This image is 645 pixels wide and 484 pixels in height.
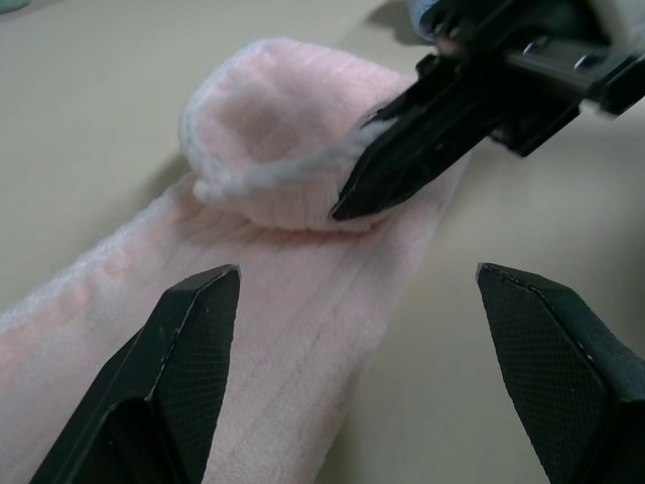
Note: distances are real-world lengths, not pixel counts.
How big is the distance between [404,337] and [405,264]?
0.033 meters

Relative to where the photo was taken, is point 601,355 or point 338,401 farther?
point 338,401

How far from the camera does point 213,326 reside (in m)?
0.081

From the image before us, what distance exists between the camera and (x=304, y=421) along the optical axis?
0.125 meters

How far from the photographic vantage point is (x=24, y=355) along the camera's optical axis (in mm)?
133

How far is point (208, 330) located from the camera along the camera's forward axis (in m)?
0.078

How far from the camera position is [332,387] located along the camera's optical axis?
132mm

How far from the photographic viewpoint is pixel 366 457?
0.388 ft

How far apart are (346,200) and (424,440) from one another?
86 millimetres

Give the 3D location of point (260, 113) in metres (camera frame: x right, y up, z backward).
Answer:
(-0.029, 0.061, -0.186)

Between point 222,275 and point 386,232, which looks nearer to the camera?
point 222,275

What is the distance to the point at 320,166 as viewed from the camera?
150 mm

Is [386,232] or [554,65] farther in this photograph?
[386,232]

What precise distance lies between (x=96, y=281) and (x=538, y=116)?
17.6 cm

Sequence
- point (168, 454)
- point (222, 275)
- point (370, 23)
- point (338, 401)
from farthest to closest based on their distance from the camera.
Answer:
point (370, 23)
point (338, 401)
point (222, 275)
point (168, 454)

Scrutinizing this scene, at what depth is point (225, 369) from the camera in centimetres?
9.0

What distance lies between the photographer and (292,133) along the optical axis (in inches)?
7.30

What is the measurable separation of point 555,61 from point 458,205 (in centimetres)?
8.3

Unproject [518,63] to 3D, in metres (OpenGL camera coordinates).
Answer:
(0.061, 0.056, -0.123)

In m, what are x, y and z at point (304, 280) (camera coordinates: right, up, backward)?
(-0.007, -0.015, -0.156)

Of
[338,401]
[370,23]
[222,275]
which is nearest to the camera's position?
[222,275]

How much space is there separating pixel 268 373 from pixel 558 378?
90mm

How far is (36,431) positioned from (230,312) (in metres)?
0.080
